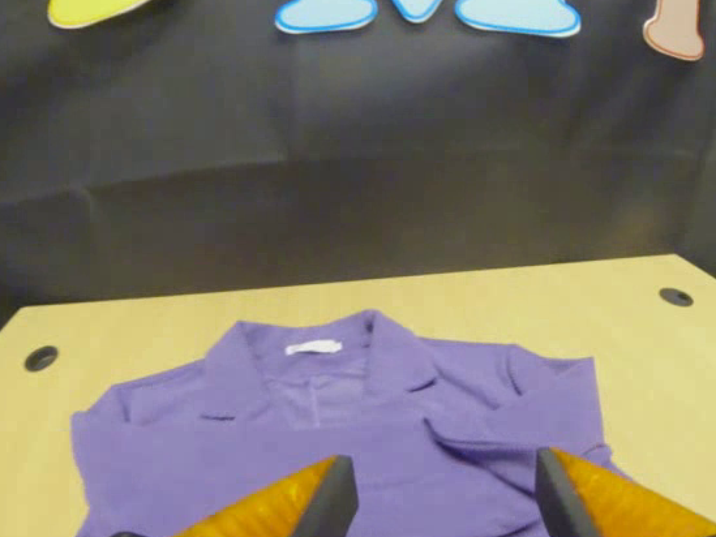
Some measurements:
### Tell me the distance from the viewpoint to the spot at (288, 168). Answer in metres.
The spot at (288, 168) sits about 0.531 metres away.

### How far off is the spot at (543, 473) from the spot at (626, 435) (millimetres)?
Estimated: 232 millimetres.

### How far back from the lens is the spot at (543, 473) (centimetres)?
11.4 centimetres, roughly.

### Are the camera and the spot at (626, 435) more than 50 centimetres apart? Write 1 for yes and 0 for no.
0

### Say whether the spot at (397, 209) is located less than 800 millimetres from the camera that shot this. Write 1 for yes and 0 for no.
1

